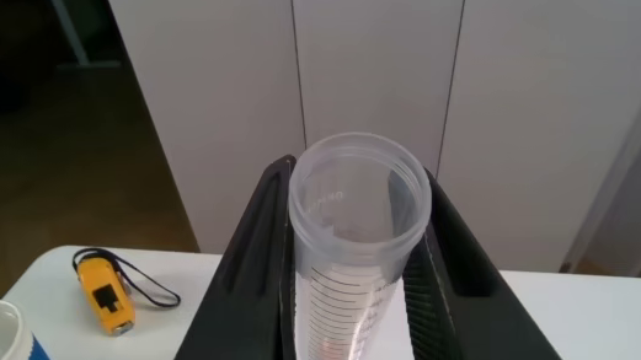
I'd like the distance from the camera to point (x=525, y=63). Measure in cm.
85.2
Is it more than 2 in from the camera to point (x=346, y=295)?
Yes.
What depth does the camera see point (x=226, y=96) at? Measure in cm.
101.1
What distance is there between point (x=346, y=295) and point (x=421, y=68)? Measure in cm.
99.4
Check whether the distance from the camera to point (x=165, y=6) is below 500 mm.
No.
